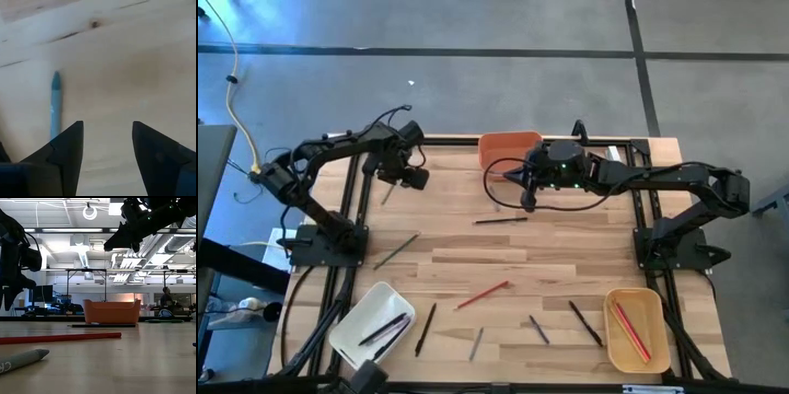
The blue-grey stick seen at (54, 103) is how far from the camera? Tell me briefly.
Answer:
Approximately 0.152 meters.
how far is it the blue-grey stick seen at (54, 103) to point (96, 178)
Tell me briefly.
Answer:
Around 0.092 meters.
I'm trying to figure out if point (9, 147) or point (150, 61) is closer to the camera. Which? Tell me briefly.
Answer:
Looks like point (150, 61).
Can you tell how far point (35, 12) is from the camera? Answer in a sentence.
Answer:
I'd say 0.127 meters.
